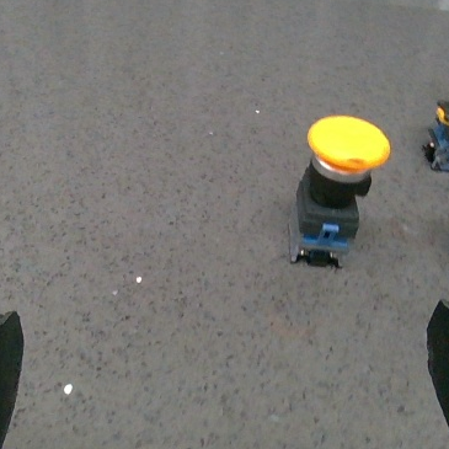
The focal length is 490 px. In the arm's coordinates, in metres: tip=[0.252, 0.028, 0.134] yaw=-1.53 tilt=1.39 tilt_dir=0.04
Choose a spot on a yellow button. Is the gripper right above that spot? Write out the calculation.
Yellow button: at (346, 142)
Going straight down, the gripper lands: below the picture
Gap right in the picture ≈ 0.081 m
Gap up in the picture ≈ 0.150 m
Picture right, in the arm's axes = (cos(yaw), sin(yaw)) = (cos(-1.53), sin(-1.53)) = (0.041, -0.999)
Picture up, in the arm's axes = (-sin(yaw), cos(yaw)) = (0.999, 0.041)
Move = gap right × picture right + gap up × picture up = 0.081 × (0.041, -0.999) + 0.150 × (0.999, 0.041) = (0.153, -0.075) m
New position = tip + move = (0.252, 0.028) + (0.153, -0.075) = (0.405, -0.047) m
Distance to move = √(0.153² + (-0.075)²) = 0.170 m
Lined up (within 0.02 m)? 0.170 ≥ 0.02, so no
